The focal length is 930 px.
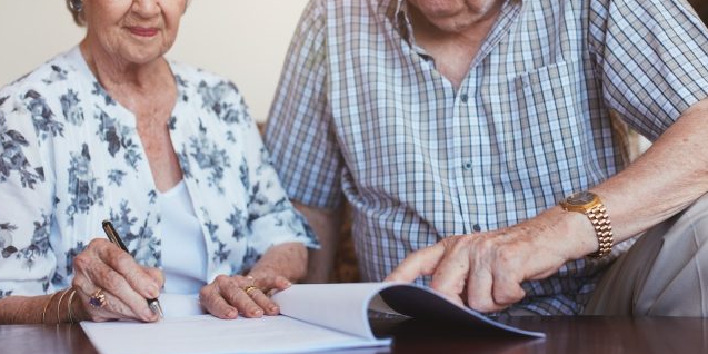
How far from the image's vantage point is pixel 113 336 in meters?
1.08

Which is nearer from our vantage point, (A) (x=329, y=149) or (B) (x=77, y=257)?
(B) (x=77, y=257)

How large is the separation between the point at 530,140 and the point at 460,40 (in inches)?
10.0

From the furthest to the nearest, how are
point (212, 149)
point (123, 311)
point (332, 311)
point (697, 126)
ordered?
1. point (212, 149)
2. point (697, 126)
3. point (123, 311)
4. point (332, 311)

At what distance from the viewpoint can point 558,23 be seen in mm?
1754

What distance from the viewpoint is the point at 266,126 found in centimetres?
205

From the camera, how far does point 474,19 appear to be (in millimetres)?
1788

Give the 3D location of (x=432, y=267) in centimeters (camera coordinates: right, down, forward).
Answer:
(11, 12, 126)

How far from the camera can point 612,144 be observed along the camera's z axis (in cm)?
178

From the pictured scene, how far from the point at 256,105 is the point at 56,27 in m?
0.54

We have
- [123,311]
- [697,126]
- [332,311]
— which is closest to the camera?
[332,311]

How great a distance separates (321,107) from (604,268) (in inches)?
26.2

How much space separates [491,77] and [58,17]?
1174 millimetres

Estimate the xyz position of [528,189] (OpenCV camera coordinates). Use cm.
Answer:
(33, 2, 175)

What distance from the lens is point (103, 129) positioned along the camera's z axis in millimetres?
1699

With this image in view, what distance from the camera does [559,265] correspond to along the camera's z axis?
1.34 meters

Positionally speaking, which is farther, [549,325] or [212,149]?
[212,149]

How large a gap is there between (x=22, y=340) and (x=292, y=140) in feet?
3.20

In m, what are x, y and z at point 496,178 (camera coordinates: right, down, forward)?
(0.27, 0.00, 1.76)

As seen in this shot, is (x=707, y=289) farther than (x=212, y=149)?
No

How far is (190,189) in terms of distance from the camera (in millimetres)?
1763

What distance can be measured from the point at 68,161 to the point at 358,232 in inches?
23.9

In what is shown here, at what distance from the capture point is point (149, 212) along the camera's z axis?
1.71 metres
